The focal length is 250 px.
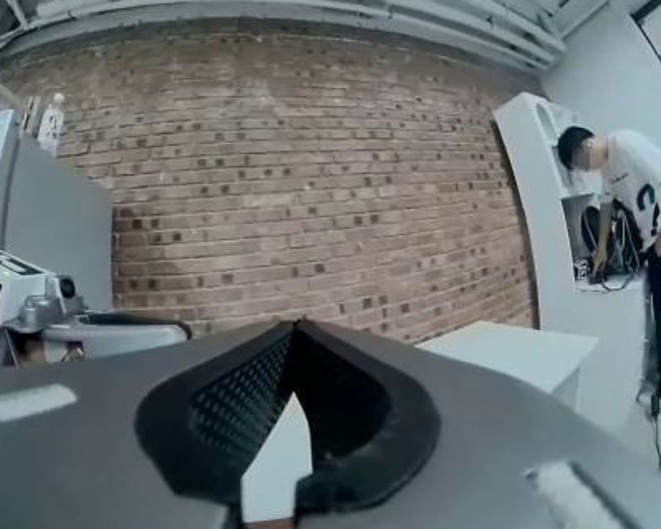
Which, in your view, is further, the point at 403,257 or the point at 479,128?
the point at 479,128

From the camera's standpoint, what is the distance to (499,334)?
3.375 feet

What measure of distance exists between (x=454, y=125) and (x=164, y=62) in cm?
163.5

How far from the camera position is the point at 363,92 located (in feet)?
3.558

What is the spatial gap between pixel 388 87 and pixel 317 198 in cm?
79.0

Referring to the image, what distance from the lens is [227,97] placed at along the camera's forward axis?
876mm

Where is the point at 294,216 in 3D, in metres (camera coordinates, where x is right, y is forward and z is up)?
(-0.144, 0.973, 0.188)

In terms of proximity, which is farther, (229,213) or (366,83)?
(366,83)

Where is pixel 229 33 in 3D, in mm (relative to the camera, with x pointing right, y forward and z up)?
(-505, 864, 1168)

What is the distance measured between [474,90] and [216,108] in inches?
66.34

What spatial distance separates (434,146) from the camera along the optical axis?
3.948 feet

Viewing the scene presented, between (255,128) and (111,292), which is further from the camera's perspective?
(255,128)

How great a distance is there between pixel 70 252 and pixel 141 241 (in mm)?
333

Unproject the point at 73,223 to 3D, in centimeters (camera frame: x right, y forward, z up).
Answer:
(-69.7, 47.5, 6.8)

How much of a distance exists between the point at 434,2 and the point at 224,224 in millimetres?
1738

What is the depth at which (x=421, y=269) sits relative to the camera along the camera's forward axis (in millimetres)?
1151

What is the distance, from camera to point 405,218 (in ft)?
3.704

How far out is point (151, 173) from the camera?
2.601 feet

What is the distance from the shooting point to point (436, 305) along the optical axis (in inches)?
46.27

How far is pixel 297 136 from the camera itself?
976mm

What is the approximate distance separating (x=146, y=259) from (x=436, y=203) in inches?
51.57
